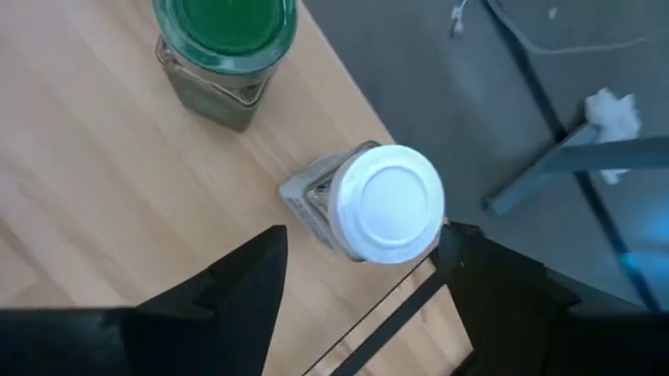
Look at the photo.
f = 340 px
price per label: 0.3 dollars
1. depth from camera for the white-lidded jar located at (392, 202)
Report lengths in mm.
Roughly 125 millimeters.
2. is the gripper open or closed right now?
open
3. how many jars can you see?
there are two jars.
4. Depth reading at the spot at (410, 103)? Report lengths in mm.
Roughly 1239 millimeters.
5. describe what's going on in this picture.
two jars, one with a green lid and one with a white lid, stand on a light wooden surface. the dark gripper fingers are at the bottom of the view, on either side of the white-lidded one. past the edge of the wood there's a grey floor with a crumpled white thing and some cable on it.
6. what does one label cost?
0.3 dollars
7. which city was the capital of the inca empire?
cusco
